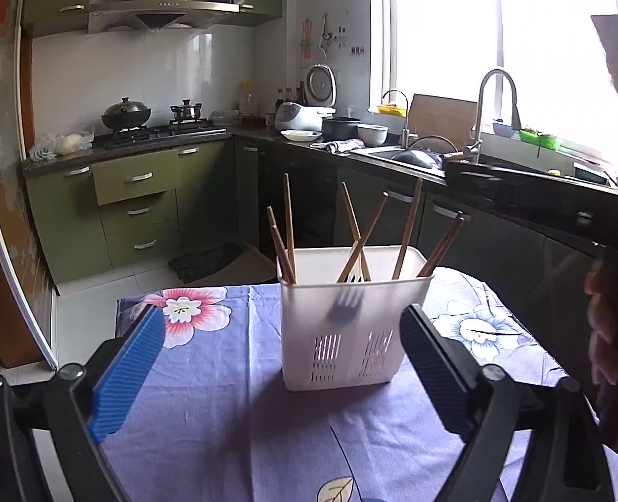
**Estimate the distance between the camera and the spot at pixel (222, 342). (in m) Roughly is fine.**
The spot at pixel (222, 342) is at a depth of 0.41 m.

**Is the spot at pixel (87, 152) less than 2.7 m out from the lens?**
yes

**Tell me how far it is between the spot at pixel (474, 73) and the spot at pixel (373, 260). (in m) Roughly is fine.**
The spot at pixel (373, 260) lies at a distance from the spot at pixel (474, 73) of about 1.49 m.

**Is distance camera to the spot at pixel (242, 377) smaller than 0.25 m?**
no

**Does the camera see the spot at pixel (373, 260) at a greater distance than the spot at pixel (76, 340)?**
no

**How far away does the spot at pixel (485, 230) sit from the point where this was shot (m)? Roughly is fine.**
The depth of the spot at pixel (485, 230) is 0.80 m.

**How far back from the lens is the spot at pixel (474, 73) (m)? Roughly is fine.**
The image puts the spot at pixel (474, 73) at a depth of 1.23 m.

